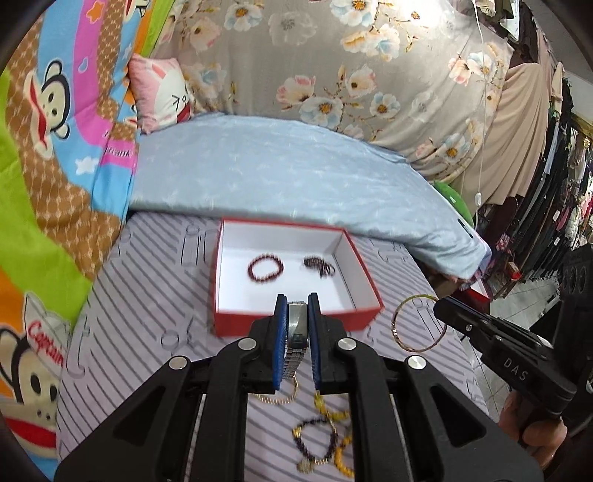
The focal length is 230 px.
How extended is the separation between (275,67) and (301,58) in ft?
0.431

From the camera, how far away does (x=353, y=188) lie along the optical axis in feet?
2.236

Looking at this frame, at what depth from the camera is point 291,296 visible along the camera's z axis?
354 millimetres

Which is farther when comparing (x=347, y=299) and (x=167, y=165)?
(x=167, y=165)

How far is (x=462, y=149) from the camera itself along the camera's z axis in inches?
38.30

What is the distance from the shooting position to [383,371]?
59 millimetres

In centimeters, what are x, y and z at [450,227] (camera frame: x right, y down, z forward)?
(57.4, -5.0, 71.2)

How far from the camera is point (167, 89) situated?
25.65 inches

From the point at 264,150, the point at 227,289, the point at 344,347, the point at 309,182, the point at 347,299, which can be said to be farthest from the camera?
the point at 264,150

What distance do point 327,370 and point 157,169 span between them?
59.5cm

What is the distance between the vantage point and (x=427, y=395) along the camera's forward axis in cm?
4.5

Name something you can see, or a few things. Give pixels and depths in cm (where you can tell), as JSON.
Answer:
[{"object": "pale blue quilt", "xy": [278, 178], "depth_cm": 59.0}, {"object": "bangle", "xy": [419, 323]}, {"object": "silver watch", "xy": [297, 334], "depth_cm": 10.5}, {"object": "dark red bead bracelet", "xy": [265, 268]}, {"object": "red box", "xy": [241, 328], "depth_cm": 26.1}, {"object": "pink cushion", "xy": [163, 93], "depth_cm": 63.8}]

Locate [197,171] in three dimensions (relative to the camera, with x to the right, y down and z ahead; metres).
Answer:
(-0.250, -0.175, 0.519)

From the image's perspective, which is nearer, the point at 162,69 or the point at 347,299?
the point at 347,299

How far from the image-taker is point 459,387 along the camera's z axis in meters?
0.261

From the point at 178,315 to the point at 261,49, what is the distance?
1.088m

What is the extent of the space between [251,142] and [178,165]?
1.123ft

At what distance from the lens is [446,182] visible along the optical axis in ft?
3.746
